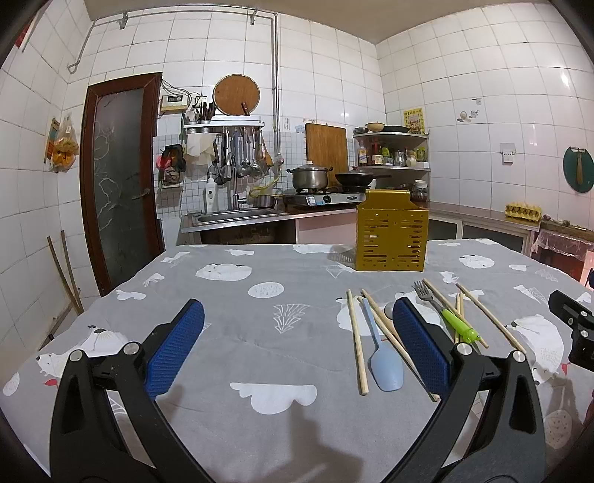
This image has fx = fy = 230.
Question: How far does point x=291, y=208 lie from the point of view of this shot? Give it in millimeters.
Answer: 1500mm.

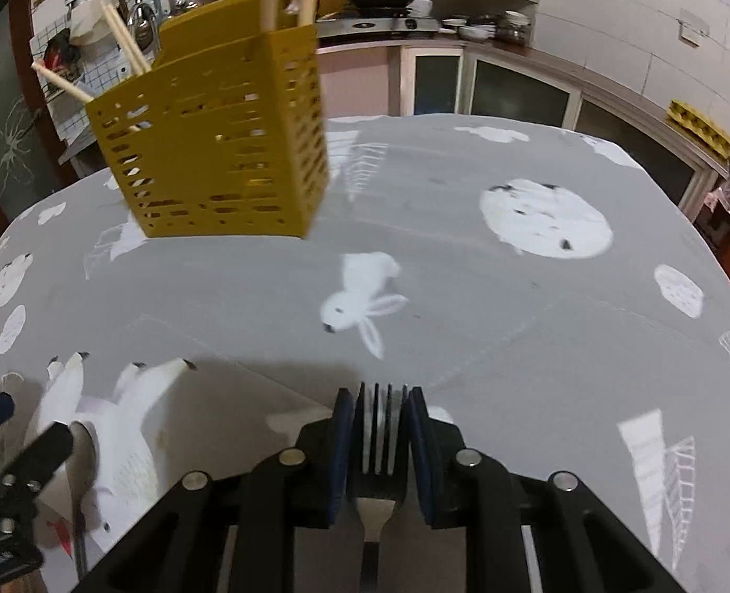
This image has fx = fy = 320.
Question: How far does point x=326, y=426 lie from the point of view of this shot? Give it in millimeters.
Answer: 90mm.

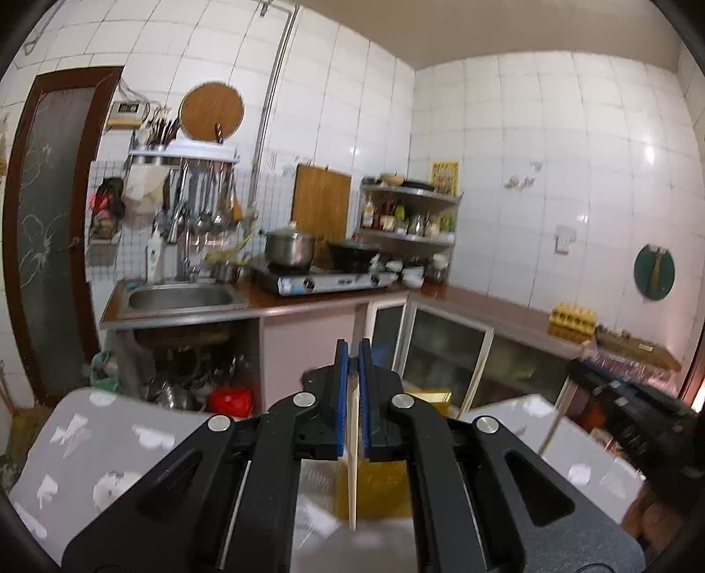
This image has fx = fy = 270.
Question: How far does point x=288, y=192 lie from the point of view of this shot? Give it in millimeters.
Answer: 1560mm.

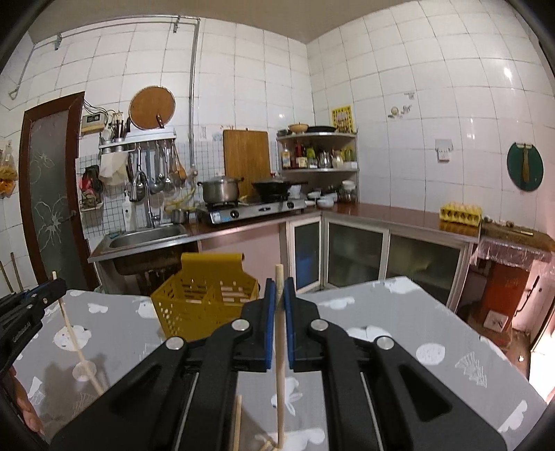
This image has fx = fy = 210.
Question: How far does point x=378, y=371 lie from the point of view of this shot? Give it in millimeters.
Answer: 51mm.

